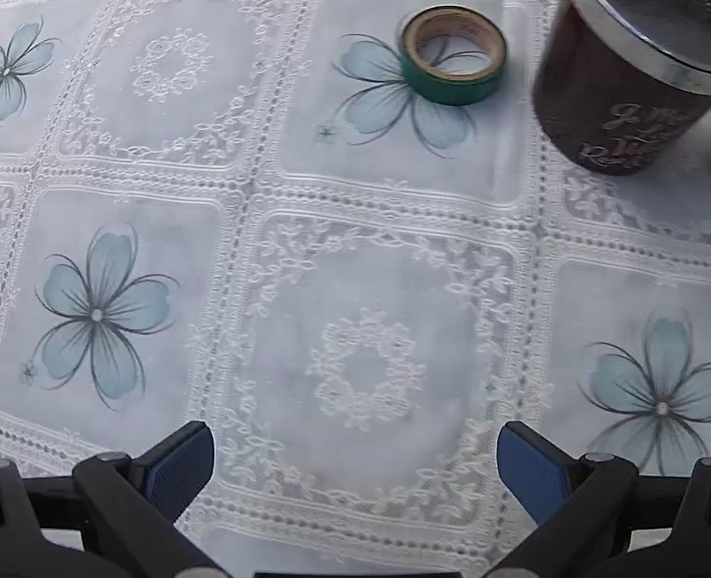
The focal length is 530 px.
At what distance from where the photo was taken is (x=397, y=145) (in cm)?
22.9

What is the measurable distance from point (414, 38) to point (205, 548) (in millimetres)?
243

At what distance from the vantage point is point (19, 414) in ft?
0.708

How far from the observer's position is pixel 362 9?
247mm

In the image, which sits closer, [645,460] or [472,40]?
[645,460]

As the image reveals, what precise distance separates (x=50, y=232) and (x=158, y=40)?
0.117m

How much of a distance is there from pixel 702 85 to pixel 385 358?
156 millimetres

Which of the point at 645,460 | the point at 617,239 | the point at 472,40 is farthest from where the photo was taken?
the point at 472,40

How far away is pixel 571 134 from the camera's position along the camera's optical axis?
20.6 centimetres

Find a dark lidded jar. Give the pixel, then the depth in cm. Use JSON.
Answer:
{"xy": [641, 45], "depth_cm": 13.4}

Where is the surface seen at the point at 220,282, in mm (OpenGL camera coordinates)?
(-57, 3, -222)

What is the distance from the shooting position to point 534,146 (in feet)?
0.738

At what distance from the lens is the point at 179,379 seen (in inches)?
8.43

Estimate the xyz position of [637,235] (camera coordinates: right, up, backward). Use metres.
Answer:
(0.126, 0.025, -0.213)

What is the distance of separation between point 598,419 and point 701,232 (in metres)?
0.103

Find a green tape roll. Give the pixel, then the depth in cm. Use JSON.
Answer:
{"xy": [454, 57], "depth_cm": 23.8}

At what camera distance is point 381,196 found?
0.738 feet

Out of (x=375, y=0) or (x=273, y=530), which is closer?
(x=273, y=530)

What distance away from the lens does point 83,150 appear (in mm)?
241
